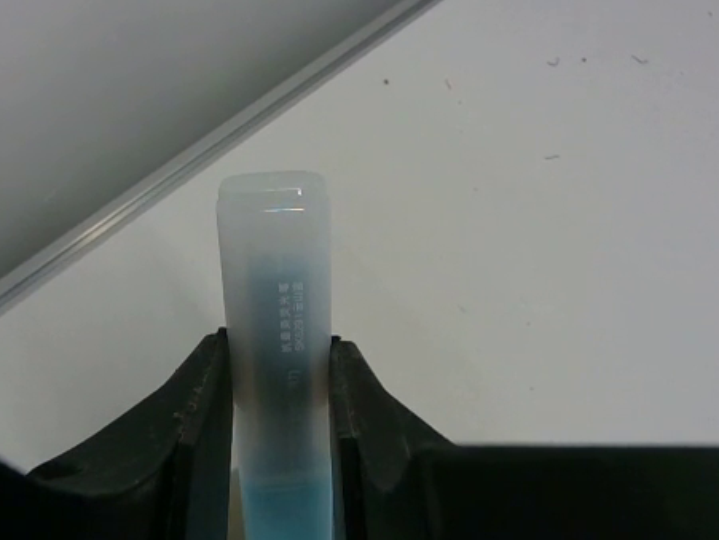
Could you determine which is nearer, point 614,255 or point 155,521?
point 155,521

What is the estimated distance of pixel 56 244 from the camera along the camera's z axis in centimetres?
37.8

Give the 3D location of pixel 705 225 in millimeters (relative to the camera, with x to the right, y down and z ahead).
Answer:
(184, -24, 346)

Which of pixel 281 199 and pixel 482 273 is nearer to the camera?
pixel 281 199

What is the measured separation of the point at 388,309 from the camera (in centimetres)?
32.0

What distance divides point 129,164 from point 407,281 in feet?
0.824

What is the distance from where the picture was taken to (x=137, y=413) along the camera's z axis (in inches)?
3.78

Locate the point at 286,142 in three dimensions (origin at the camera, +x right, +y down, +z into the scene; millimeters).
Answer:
(-44, -75, 367)

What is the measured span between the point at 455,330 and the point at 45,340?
0.208 meters

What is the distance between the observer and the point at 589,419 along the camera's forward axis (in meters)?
0.296

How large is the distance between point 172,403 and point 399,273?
9.27 inches

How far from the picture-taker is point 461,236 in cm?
34.0

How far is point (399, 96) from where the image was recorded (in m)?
0.385

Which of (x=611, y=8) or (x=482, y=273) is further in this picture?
(x=611, y=8)

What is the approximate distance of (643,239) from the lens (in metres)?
0.342

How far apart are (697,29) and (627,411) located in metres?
0.265

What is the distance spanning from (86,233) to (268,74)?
0.210 metres

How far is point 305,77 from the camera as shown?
440mm

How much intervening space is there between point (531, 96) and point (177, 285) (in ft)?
0.781

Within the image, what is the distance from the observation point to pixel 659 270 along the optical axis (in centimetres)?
33.3

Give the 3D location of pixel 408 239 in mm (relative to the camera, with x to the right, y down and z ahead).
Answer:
(26, -16, 339)

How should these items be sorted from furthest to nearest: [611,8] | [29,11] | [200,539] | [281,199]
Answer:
[611,8], [29,11], [281,199], [200,539]

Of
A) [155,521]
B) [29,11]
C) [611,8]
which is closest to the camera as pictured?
[155,521]
